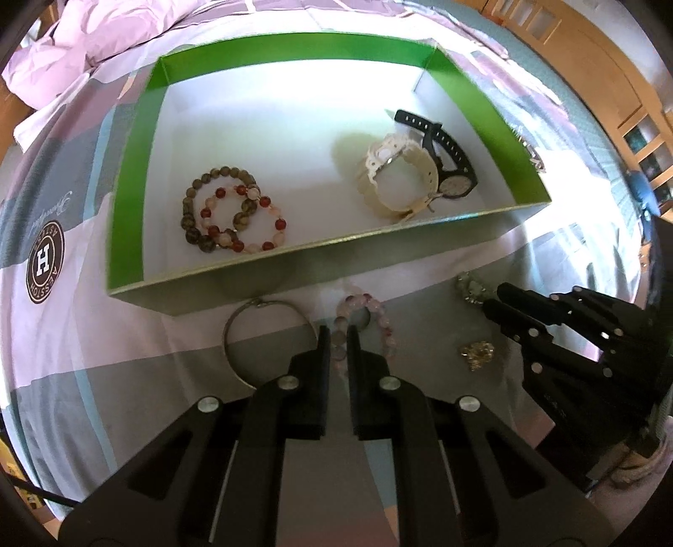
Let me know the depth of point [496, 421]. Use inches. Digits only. 2.1
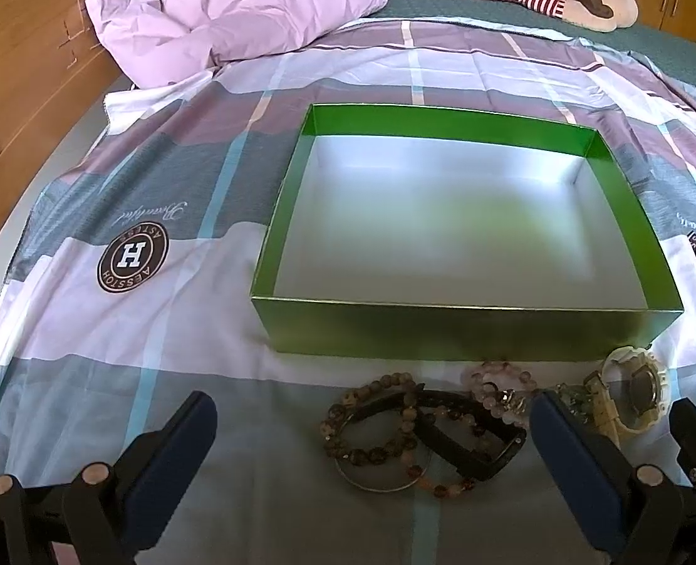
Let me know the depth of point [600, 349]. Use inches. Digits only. 8.9
